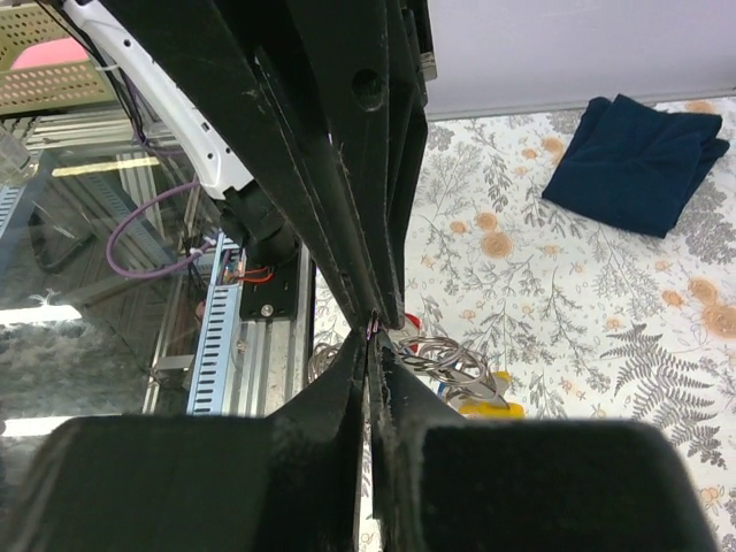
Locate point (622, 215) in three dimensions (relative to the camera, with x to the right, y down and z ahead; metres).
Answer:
(0.317, -0.083, 0.565)

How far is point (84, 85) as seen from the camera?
775 mm

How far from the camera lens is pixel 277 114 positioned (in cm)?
10.9

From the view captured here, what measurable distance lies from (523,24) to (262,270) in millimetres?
519

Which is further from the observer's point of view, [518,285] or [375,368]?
[518,285]

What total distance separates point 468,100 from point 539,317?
1.394 feet

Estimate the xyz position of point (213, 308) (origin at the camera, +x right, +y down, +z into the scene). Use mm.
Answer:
(-199, 35, 565)

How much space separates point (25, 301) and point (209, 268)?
0.832 feet

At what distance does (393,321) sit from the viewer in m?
0.15

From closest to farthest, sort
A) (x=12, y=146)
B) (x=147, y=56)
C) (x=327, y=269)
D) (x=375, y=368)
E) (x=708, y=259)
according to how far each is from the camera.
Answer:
(x=375, y=368), (x=327, y=269), (x=147, y=56), (x=708, y=259), (x=12, y=146)

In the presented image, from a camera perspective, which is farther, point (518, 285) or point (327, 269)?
point (518, 285)

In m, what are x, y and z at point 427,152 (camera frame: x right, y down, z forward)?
(0.083, -0.193, 0.674)

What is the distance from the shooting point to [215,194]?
0.46m

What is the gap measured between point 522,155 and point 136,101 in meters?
0.61

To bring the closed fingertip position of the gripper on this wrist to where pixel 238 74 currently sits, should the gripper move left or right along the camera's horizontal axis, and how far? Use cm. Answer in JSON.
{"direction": "left", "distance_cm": 2.9}

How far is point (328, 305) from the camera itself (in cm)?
55.5

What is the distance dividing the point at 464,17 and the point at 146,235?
555mm

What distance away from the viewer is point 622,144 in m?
0.61

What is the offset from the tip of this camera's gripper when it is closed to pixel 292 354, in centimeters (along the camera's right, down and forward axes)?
(-9.2, 6.7, 37.5)

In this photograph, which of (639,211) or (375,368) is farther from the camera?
(639,211)

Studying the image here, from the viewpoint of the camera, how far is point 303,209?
12.5 cm

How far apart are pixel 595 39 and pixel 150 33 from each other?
765 mm

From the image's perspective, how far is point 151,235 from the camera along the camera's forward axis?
2.114ft

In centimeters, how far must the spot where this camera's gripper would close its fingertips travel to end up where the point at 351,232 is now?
3.7

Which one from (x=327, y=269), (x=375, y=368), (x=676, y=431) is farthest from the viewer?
(x=676, y=431)

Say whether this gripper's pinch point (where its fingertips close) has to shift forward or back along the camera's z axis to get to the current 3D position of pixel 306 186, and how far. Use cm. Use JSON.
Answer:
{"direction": "back", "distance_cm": 2.8}

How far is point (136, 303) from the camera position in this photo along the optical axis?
584 mm
